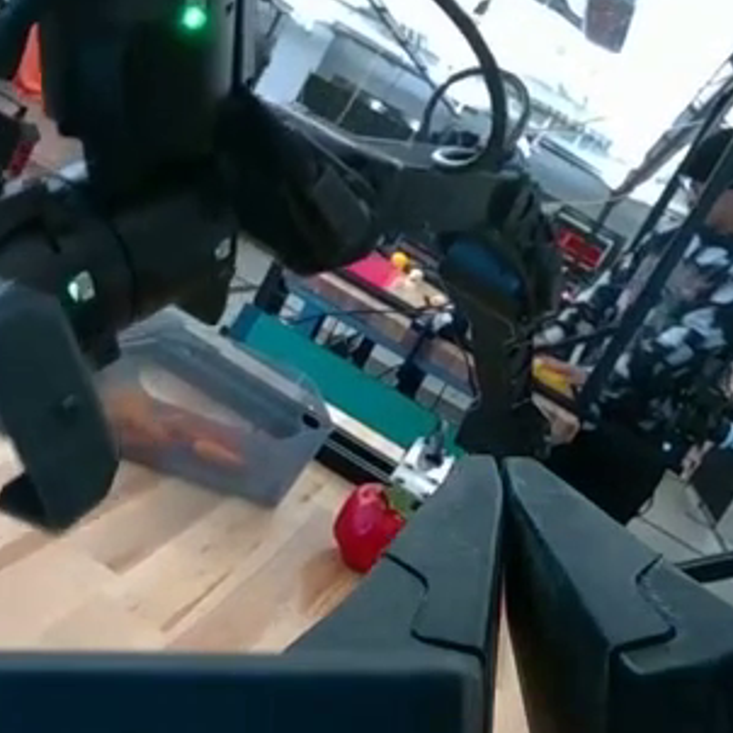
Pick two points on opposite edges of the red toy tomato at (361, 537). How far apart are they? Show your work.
Physical span: about 6.9 cm
Endpoints: (347, 567), (386, 489)
Span in the image = sqrt((386 - 347)^2 + (567 - 489)^2) = 87 px
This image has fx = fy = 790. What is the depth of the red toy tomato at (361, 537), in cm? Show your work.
Depth = focal length * physical span / span in the image = 790 * 6.9 / 87 = 62.7 cm
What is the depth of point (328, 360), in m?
1.769
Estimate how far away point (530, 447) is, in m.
0.743
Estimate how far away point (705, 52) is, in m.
4.578
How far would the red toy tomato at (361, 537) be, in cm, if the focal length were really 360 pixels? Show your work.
Depth = focal length * physical span / span in the image = 360 * 6.9 / 87 = 28.6 cm
